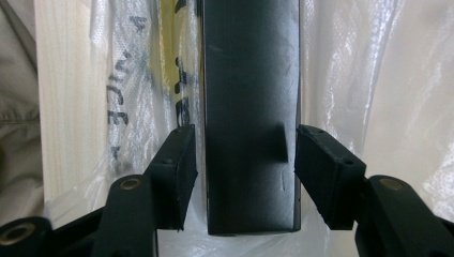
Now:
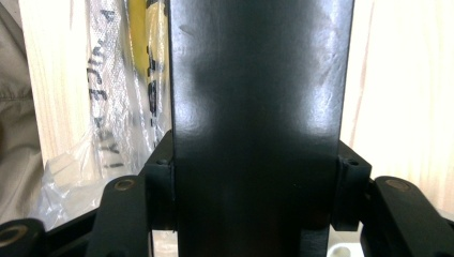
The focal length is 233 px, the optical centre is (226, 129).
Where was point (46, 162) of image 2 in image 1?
[47, 202]
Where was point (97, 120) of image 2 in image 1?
[115, 148]
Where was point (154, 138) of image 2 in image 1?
hidden
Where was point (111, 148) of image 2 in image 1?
hidden
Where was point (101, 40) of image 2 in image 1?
[127, 51]
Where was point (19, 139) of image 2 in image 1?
[22, 169]
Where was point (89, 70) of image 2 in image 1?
[109, 87]
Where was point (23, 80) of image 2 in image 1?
[33, 101]
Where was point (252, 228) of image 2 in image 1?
out of view
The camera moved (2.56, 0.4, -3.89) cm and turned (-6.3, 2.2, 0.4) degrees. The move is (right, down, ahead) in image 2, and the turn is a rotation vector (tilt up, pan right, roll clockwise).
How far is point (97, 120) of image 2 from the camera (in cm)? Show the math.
Same point in image 1: (115, 148)
Lens distortion: small
Without the rotation = (115, 148) rotated by (6.3, -2.2, -0.4) degrees = (104, 123)
Shift in x = 104 - 97 = 7 px, too small to triangulate
Estimated depth: about 17.9 cm
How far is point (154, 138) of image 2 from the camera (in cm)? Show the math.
Same point in image 1: hidden, so can't triangulate
Estimated depth: about 18.0 cm
